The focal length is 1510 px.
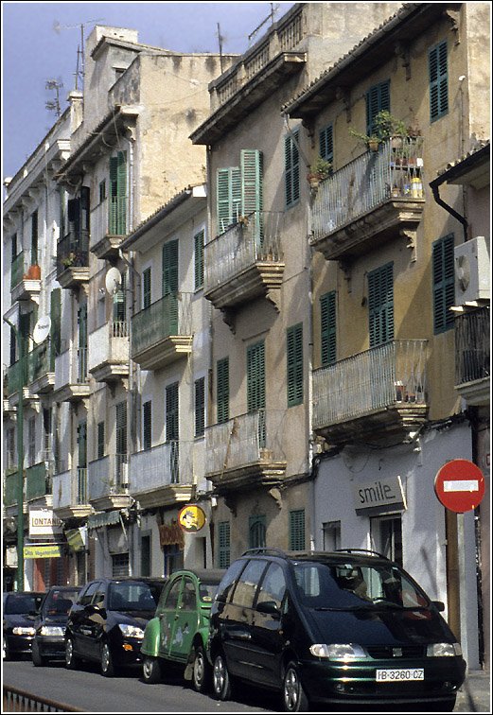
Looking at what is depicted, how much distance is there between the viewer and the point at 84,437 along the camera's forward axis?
44.9 metres

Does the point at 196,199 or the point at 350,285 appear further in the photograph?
the point at 196,199

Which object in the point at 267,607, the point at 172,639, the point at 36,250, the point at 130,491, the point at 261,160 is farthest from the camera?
the point at 36,250

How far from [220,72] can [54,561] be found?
56.6 ft

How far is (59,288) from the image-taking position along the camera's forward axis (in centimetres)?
4772

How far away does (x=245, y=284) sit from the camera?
3008 centimetres

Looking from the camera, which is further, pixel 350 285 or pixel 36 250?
pixel 36 250

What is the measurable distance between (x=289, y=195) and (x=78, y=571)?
19.5 meters

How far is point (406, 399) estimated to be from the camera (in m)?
23.0

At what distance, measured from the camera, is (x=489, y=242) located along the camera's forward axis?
21109 millimetres

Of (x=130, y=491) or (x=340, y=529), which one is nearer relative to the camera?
(x=340, y=529)

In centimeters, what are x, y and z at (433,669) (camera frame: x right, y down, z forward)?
(193, 321, 1560)

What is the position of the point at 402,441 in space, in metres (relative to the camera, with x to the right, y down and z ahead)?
(2.45, 1.31, 23.73)

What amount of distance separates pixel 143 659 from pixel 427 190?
27.3 feet

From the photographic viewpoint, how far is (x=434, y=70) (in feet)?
76.7

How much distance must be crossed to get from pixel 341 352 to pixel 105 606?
626 centimetres

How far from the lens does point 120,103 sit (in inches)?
1641

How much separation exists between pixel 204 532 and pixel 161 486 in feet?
5.98

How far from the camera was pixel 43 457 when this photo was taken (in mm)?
50500

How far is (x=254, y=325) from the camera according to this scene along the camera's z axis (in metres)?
31.1

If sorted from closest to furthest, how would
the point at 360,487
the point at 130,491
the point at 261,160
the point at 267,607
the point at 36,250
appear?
the point at 267,607
the point at 360,487
the point at 261,160
the point at 130,491
the point at 36,250

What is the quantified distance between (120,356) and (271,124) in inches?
444

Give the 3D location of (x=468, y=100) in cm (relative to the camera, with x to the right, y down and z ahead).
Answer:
(326, -377, 2222)
